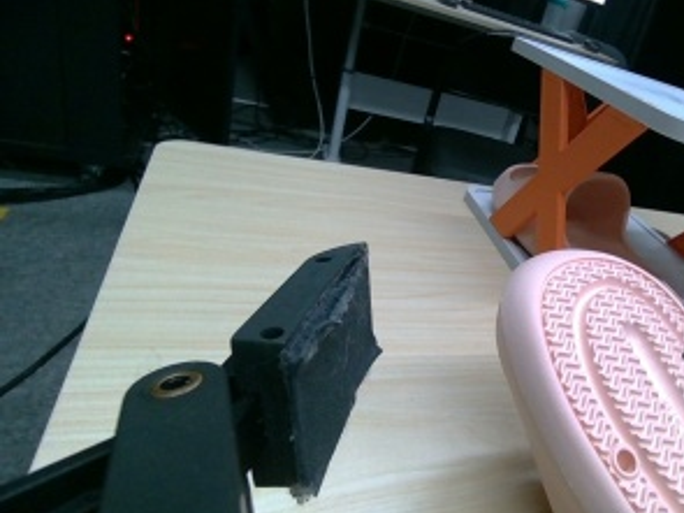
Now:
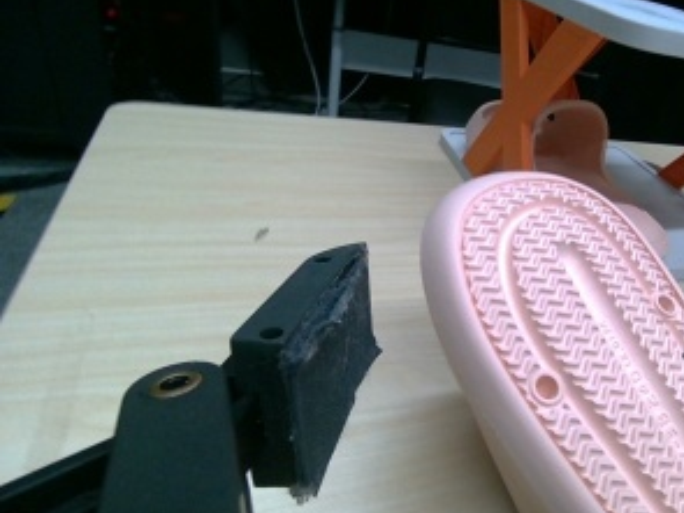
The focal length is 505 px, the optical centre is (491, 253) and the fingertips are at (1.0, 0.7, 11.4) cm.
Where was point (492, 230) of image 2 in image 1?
[567, 308]
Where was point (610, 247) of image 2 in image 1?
[667, 328]
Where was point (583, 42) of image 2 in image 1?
[627, 129]
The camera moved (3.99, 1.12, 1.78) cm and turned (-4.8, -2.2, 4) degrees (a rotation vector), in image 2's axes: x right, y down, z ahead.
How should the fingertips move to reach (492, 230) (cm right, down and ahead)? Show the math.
In image 1: (567, 308)
Lens distortion: small
With the camera's turn undone = (567, 308) rotated by (4.8, 2.2, -4) degrees = (589, 260)
Parallax in x = 589 - 492 = 97 px
Pixels from centre = 589 - 491 = 98 px
Depth = (focal length * move right - pixels from centre * move ahead) / parallax = (505 * 3.99 - 98 * 1.78) / 97 = (2014.95 - 174.44) / 97 = 1840.51 / 97 = 19.0 cm
Right of the camera = (x - centre x) * depth / focal length = (492 - 491) * 19.0 / 505 = 0.0 cm
Down from the camera = (y - centre y) * depth / focal length = (230 - 253) * 19.0 / 505 = -0.9 cm
From the fingertips = (right, down, depth) - fingertips = (0.0, -0.9, 19.0) - (1.0, 0.7, 11.4) = (-1.0, -1.6, 7.6) cm
Between the fingers? no
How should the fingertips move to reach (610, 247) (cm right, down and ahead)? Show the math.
In image 1: (667, 328)
Lens distortion: small
With the camera's turn undone = (667, 328) rotated by (4.8, 2.2, -4) degrees = (691, 273)
Parallax in x = 691 - 610 = 81 px
Pixels from centre = 691 - 491 = 200 px
Depth = (focal length * move right - pixels from centre * move ahead) / parallax = (505 * 3.99 - 200 * 1.78) / 81 = (2014.95 - 356) / 81 = 1658.95 / 81 = 20.5 cm
Right of the camera = (x - centre x) * depth / focal length = (610 - 491) * 20.5 / 505 = 4.8 cm
Down from the camera = (y - centre y) * depth / focal length = (247 - 253) * 20.5 / 505 = -0.2 cm
From the fingertips = (right, down, depth) - fingertips = (4.8, -0.2, 20.5) - (1.0, 0.7, 11.4) = (3.8, -0.9, 9.1) cm
Between the fingers? no
